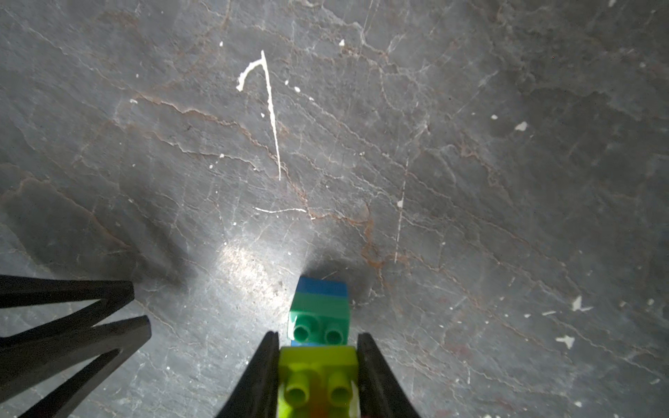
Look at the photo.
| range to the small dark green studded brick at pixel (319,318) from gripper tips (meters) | 0.021 |
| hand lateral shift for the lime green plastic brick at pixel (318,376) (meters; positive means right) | -0.002 |
